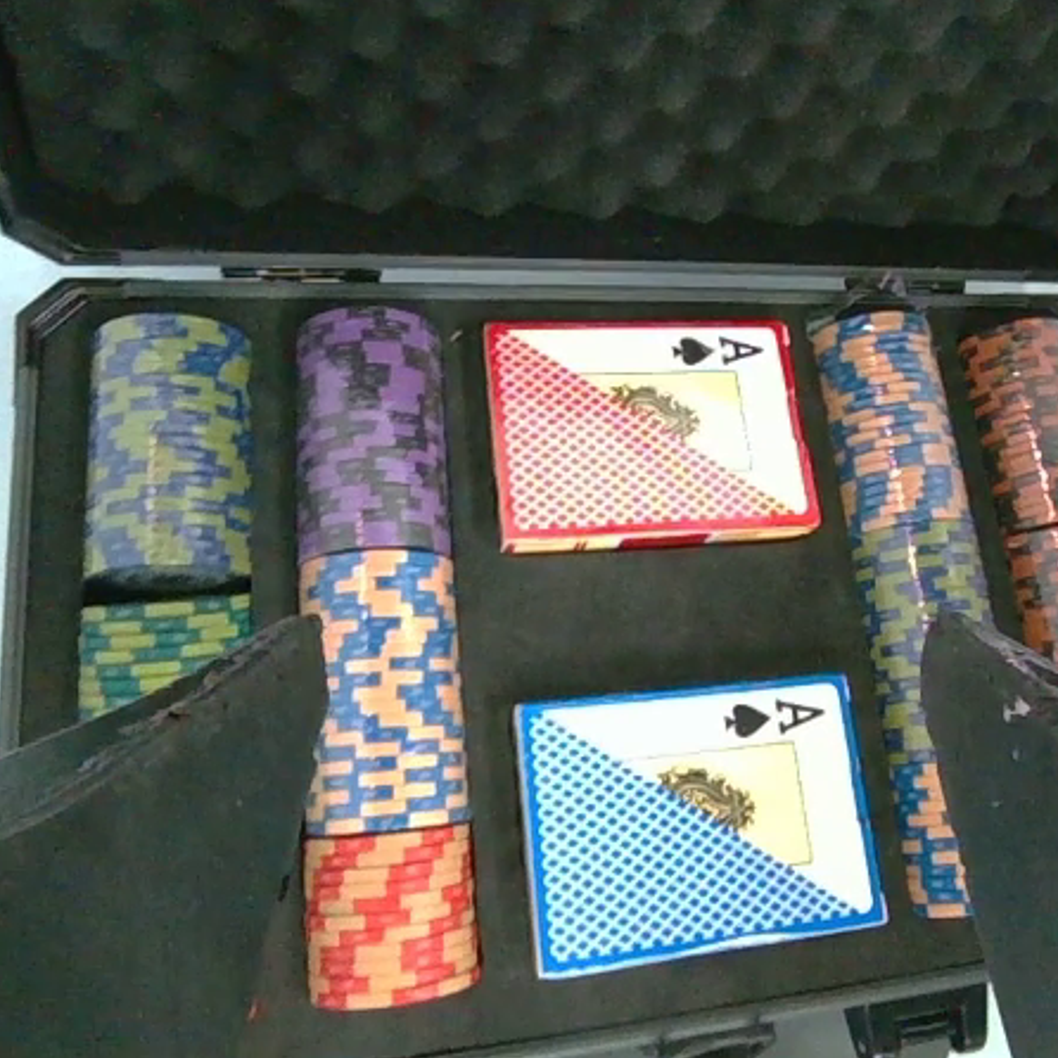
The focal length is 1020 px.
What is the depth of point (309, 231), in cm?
28.3
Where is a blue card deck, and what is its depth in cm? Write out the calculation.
Position in the image: (689, 788)
Edge pixels: (528, 842), (863, 808)
Apparent size = sqrt((863 - 528)**2 + (842 - 808)**2) = 337 px
True size ~ 8.9 cm
Distance from the camera = focal length * true size / apparent size = 1020 * 8.9 / 337 = 26.9 cm
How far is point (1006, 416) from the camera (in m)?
0.317
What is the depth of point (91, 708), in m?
0.234
